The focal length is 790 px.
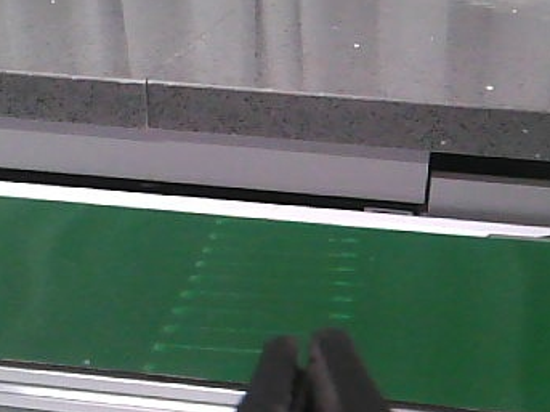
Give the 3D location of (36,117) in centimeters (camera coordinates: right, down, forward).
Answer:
(-19.1, -7.1, 63.8)

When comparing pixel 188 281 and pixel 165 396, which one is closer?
pixel 165 396

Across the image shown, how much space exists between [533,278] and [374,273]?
80 millimetres

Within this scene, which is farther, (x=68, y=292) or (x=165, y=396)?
(x=68, y=292)

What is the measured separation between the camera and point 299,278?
15.57 inches

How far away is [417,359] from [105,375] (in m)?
0.130

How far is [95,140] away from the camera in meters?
0.650

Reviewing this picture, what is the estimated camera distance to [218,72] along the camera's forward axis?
2.100 ft

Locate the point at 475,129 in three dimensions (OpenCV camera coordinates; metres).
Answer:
(0.149, -0.057, 0.581)

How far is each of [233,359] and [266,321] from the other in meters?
0.032

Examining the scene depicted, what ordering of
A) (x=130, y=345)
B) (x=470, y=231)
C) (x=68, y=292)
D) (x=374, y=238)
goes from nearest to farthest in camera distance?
1. (x=130, y=345)
2. (x=68, y=292)
3. (x=374, y=238)
4. (x=470, y=231)

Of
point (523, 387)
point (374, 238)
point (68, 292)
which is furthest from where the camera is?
point (374, 238)

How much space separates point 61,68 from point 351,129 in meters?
0.242

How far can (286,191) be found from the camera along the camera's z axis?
64.7 cm

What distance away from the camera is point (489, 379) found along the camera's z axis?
0.324 metres

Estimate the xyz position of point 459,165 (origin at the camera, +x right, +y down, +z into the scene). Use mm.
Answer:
(145, -31, 615)

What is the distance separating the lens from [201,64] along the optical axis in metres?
0.666

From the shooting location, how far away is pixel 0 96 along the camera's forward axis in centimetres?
63.5

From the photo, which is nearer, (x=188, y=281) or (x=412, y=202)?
(x=188, y=281)

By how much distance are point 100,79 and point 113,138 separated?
53mm

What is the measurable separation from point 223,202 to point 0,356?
12.82 inches

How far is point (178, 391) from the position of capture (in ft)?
1.055

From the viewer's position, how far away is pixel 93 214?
45.6 cm
